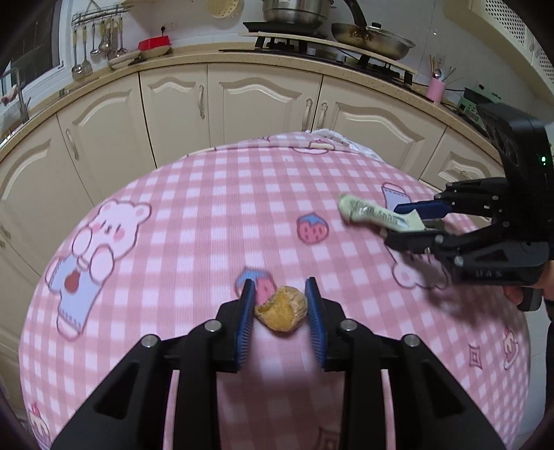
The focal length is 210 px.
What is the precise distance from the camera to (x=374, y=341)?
64mm

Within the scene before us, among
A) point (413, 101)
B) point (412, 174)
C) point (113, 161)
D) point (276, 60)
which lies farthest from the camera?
point (113, 161)

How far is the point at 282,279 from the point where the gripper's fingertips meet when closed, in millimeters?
8

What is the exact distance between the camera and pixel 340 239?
0.163 meters

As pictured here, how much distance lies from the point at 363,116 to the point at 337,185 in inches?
19.11

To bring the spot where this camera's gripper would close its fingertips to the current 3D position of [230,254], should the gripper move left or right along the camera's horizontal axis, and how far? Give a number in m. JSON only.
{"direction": "left", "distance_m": 0.033}

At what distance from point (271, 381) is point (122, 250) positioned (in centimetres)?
14.0

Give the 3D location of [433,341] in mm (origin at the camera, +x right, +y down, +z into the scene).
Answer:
(116, 82, 112)

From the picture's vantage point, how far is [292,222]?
6.65 inches

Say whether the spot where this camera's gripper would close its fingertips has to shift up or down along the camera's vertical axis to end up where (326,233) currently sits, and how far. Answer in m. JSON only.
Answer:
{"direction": "up", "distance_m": 0.033}

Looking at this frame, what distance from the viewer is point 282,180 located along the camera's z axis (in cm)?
20.1

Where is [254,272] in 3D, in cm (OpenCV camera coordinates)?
(-1.6, 2.7, 13.8)

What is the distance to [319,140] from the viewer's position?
0.255 m

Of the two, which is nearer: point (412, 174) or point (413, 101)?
point (413, 101)

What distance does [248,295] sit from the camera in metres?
0.103

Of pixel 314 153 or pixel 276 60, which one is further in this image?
pixel 276 60

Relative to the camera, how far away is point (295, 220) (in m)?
0.171

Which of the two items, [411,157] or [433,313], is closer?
[433,313]

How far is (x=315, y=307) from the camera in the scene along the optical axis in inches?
3.61

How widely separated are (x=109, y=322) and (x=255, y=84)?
2.347 feet

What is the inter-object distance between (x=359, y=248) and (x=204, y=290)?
0.388 ft

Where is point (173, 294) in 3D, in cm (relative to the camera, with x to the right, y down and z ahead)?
(-6.7, 4.0, 12.0)

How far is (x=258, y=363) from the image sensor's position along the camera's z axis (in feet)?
0.334

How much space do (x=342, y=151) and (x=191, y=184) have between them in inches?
7.47

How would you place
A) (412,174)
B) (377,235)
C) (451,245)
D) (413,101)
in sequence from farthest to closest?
(412,174), (413,101), (377,235), (451,245)

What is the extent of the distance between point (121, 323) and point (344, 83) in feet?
2.235

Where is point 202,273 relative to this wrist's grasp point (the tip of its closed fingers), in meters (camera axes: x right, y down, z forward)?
(-0.050, -0.007, 0.002)
